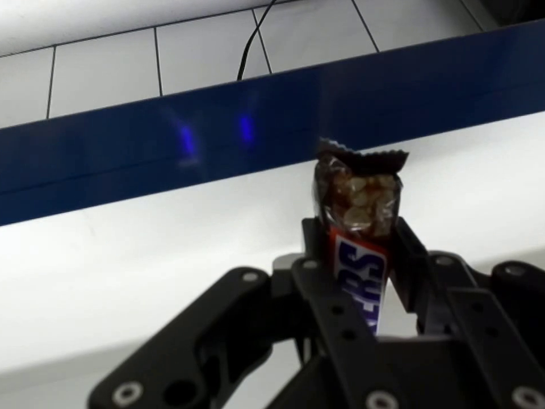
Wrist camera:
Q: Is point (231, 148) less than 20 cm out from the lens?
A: No
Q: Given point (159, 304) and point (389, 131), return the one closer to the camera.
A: point (389, 131)
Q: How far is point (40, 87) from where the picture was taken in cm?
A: 77.7
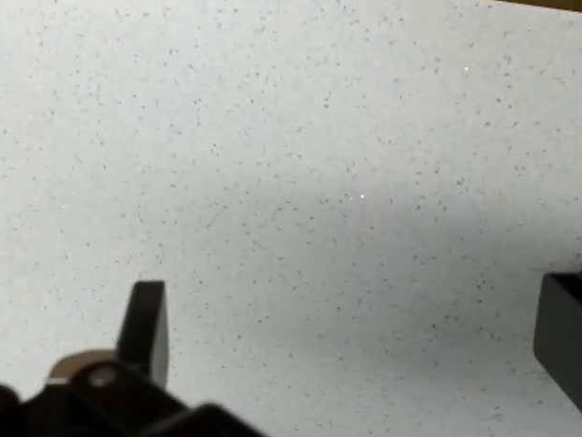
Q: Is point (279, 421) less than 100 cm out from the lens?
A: Yes
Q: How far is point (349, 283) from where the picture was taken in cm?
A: 48.3
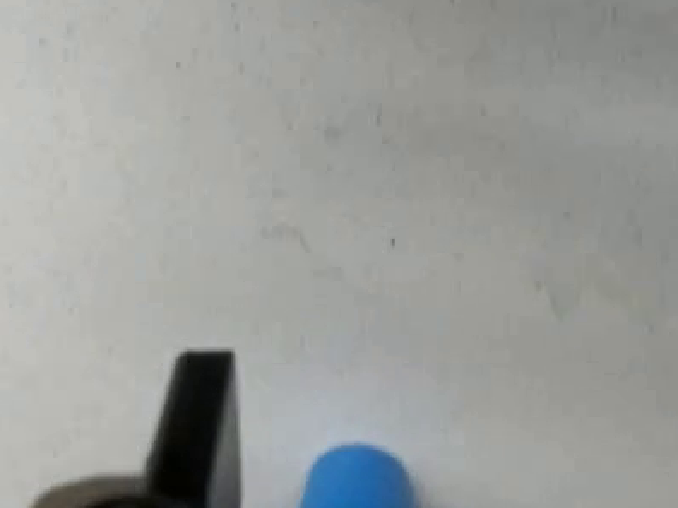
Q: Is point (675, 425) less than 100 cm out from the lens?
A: Yes
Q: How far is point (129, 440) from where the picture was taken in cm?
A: 70.8
